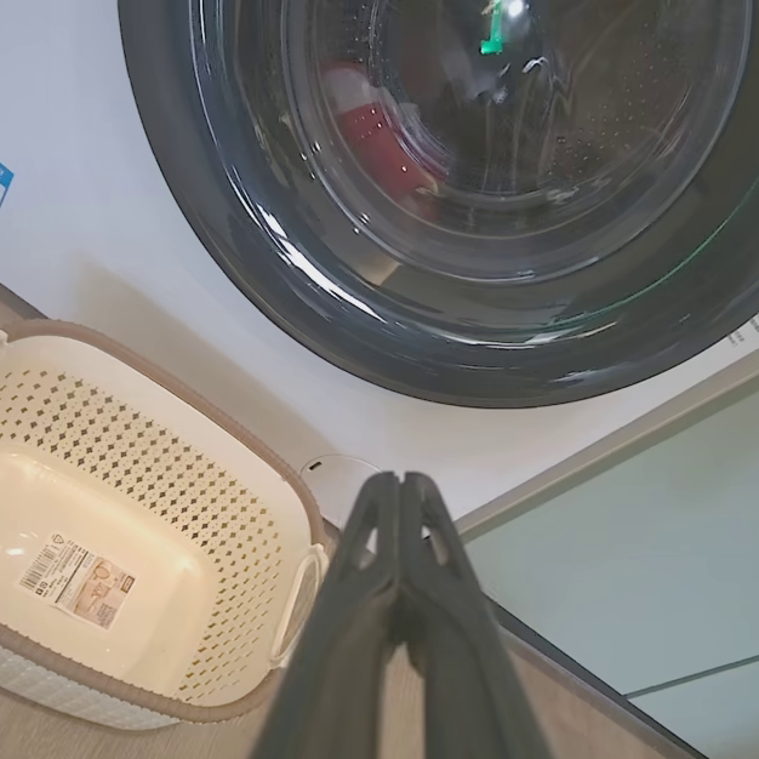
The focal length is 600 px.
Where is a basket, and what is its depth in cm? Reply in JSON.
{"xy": [89, 529], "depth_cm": 52.6}
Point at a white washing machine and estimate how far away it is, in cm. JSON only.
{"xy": [445, 220], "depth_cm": 47.2}
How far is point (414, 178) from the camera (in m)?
0.460
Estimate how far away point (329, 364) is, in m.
0.505
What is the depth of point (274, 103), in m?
0.420
